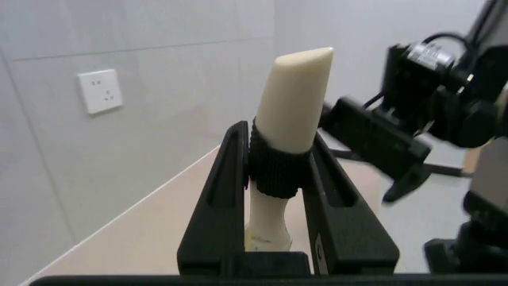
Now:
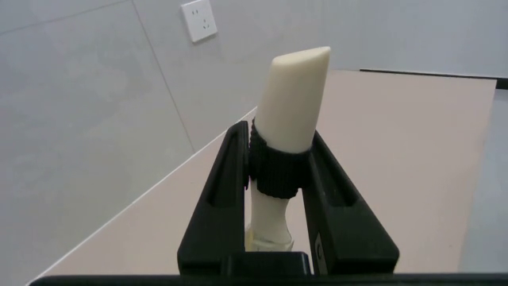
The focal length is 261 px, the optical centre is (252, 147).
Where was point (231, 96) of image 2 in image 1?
[135, 172]
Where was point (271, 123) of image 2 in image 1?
moved
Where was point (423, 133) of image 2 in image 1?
hidden
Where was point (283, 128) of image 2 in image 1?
moved
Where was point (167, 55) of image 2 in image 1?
[51, 126]
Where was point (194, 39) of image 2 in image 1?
[91, 111]
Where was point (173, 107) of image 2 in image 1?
[52, 188]
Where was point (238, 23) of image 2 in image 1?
[149, 97]
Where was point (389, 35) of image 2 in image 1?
hidden
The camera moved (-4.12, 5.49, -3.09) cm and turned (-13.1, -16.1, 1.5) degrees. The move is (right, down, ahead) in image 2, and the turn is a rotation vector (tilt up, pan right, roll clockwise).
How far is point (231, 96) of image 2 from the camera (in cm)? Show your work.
Same point in image 1: (135, 172)
Lens distortion: small
Corrected for the turn = (135, 172) rotated by (13.1, 16.1, -1.5) degrees = (215, 114)
Disparity in y = 114 - 96 = 18 px
Pixels from centre = 114 - 147 = -33 px
Depth = (focal length * move down - pixels from centre * move ahead) / disparity = (261 * 5.49 - (-33) * (-3.09)) / 18 = (1432.89 - 101.97) / 18 = 1330.92 / 18 = 73.9 cm
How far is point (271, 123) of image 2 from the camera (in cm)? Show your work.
Same point in image 1: it moved, so can't triangulate
Depth by eye: about 9.2 cm
